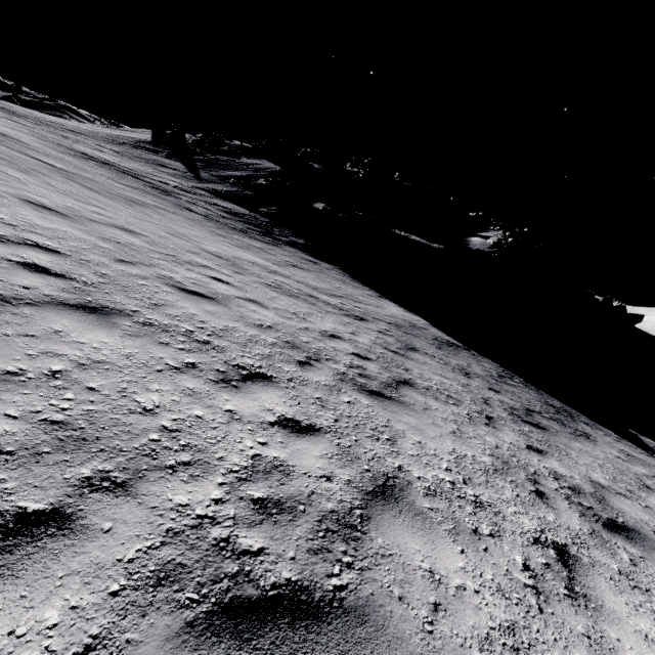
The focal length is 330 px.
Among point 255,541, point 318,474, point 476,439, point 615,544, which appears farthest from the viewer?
point 476,439

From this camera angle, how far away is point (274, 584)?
196 centimetres

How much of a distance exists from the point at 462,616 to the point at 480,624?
0.48ft

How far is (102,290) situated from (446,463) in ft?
18.1

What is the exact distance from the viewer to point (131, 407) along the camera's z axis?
2.82 m

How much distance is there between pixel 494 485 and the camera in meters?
4.54

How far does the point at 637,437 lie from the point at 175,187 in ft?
97.0

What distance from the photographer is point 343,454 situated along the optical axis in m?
3.60

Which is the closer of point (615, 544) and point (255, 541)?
point (255, 541)

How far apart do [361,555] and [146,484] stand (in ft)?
5.34

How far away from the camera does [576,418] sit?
499 inches

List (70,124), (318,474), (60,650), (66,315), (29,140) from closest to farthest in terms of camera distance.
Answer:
(60,650), (318,474), (66,315), (29,140), (70,124)

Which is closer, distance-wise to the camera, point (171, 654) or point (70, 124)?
point (171, 654)

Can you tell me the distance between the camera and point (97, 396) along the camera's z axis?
2.76 metres

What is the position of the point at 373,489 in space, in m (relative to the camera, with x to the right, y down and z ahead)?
(0.45, 1.61, 3.25)

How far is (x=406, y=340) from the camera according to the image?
12344 millimetres

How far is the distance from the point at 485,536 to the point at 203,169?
38.5 m

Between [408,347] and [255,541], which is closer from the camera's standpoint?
[255,541]

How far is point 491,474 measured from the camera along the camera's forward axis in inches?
190

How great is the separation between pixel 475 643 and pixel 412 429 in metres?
2.98

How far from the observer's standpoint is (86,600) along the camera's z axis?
59.9 inches

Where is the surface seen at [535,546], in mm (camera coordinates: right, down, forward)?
(2287, 2399, 3596)

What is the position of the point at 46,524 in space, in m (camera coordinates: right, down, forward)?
(-1.48, 1.04, 1.73)
